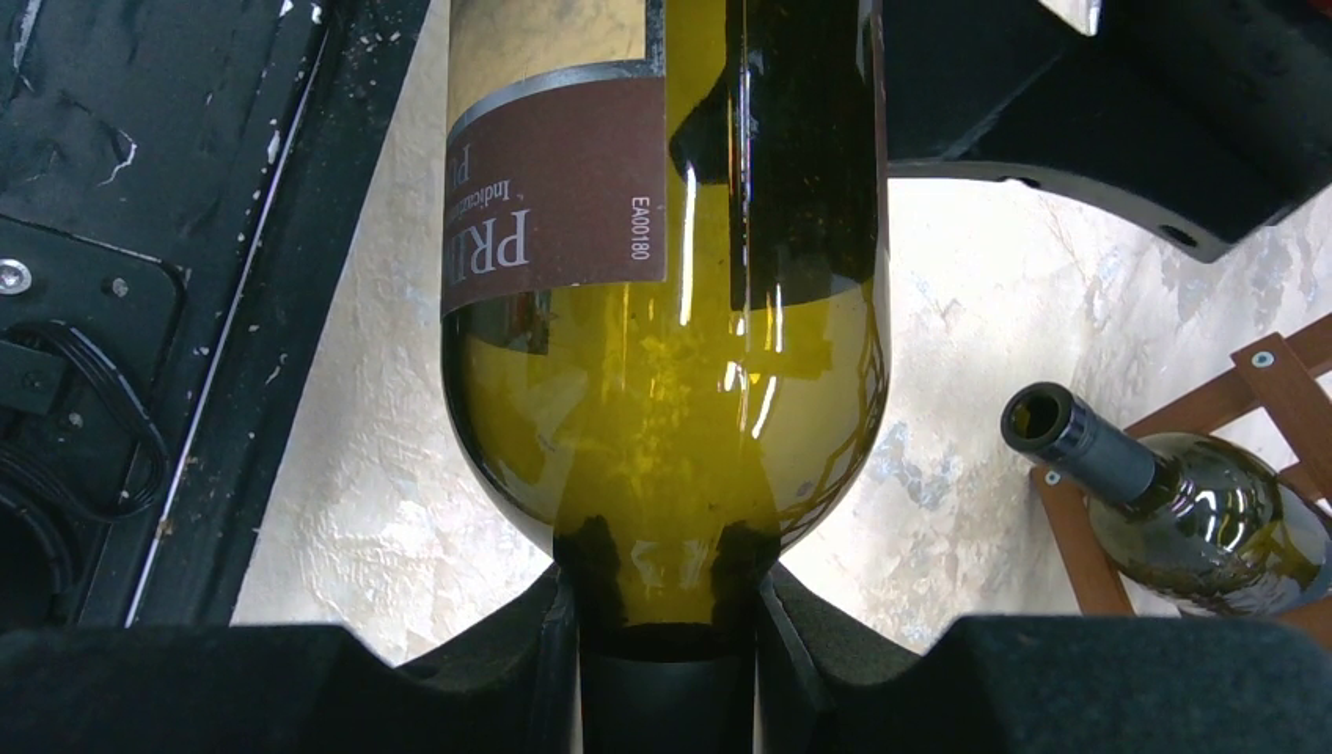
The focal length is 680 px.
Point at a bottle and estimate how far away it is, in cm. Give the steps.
Position in the image: (1208, 533)
Opposite edges: (1122, 572), (1205, 437)
Size in pixels = √((1205 - 1122)² + (572 - 437)²) = 158 px
Real size ≈ 6.7 cm
Depth = focal length × real size / size in pixels = 680 × 6.7 / 158 = 28.8 cm
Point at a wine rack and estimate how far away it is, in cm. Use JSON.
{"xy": [1269, 384], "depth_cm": 29.1}
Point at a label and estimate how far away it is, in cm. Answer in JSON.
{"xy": [556, 102], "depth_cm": 8.6}
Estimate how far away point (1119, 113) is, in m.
0.129
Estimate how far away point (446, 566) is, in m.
0.251
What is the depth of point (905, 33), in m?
0.142
